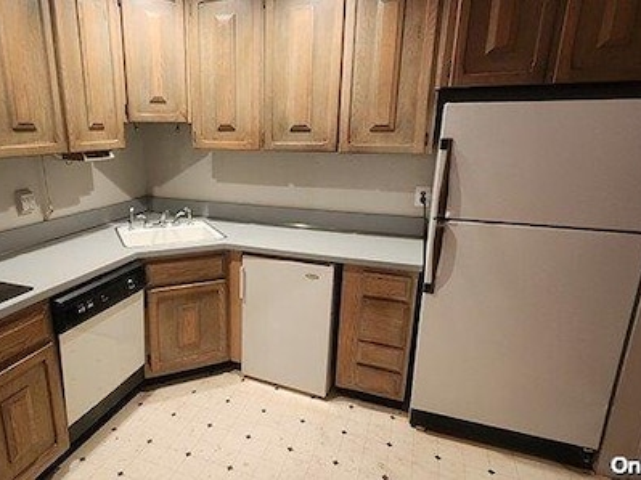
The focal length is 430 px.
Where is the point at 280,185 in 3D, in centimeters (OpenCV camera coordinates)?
(-26, -33, 263)

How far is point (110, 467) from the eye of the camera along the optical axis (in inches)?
68.9

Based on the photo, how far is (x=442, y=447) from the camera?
2.13 metres

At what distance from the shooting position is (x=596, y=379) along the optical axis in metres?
1.95

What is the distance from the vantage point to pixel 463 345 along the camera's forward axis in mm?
2028

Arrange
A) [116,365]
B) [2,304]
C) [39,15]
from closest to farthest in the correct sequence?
[2,304] → [39,15] → [116,365]

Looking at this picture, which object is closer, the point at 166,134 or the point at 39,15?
the point at 39,15

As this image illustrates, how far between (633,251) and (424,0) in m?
1.27

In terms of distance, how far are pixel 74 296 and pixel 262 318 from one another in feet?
3.23

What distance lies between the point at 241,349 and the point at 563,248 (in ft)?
5.19

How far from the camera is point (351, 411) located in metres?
2.30

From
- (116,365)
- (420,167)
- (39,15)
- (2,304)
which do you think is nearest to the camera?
(2,304)

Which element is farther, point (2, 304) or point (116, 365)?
point (116, 365)

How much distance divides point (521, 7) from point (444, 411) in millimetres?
1721

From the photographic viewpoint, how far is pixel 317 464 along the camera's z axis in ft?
6.32

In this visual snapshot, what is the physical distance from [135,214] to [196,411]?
132 cm

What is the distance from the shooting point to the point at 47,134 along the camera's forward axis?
1.65 m

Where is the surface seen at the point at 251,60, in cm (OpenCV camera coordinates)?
(-36, -91, 216)

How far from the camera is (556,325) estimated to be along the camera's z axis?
1915 mm

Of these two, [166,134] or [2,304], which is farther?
[166,134]

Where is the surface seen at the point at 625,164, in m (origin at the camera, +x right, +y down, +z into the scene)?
(1.04, -0.26, 1.71)

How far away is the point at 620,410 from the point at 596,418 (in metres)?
0.09

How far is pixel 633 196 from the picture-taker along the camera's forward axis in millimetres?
1736
